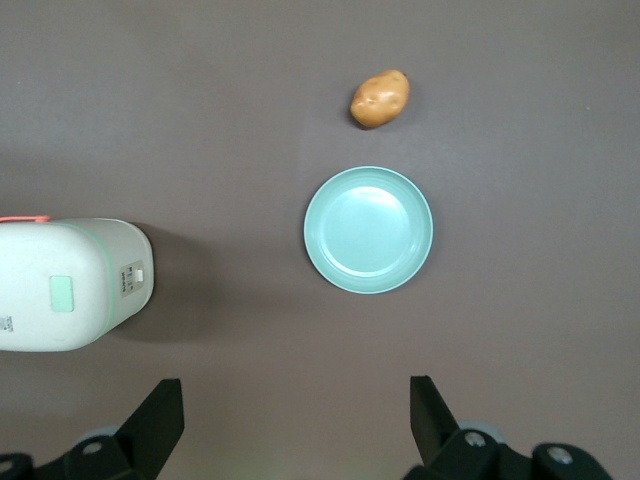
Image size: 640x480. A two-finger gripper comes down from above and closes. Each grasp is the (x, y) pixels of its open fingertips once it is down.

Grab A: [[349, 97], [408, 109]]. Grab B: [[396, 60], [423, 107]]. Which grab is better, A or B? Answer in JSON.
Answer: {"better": "A", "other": "slips"}

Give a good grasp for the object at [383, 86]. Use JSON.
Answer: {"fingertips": [[367, 75], [392, 128]]}

